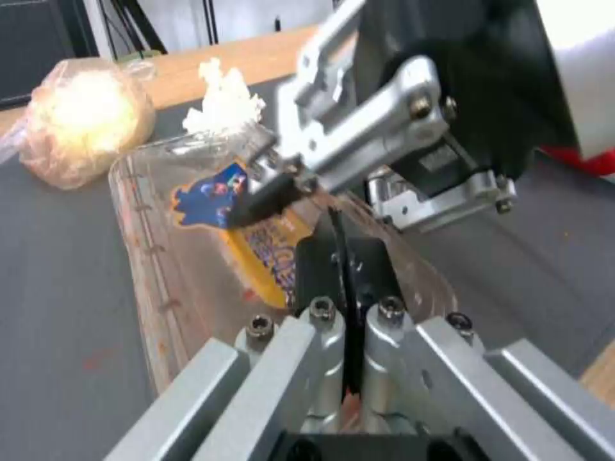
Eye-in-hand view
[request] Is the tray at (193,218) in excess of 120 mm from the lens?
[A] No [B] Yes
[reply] [B]
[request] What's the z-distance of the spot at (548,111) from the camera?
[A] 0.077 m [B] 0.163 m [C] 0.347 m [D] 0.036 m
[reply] [A]
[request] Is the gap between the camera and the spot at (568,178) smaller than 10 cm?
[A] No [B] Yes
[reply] [A]
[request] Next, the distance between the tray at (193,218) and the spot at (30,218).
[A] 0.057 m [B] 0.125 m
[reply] [B]
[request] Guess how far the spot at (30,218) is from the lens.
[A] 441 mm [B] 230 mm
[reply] [B]
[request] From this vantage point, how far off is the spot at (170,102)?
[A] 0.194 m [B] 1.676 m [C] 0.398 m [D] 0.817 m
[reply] [C]
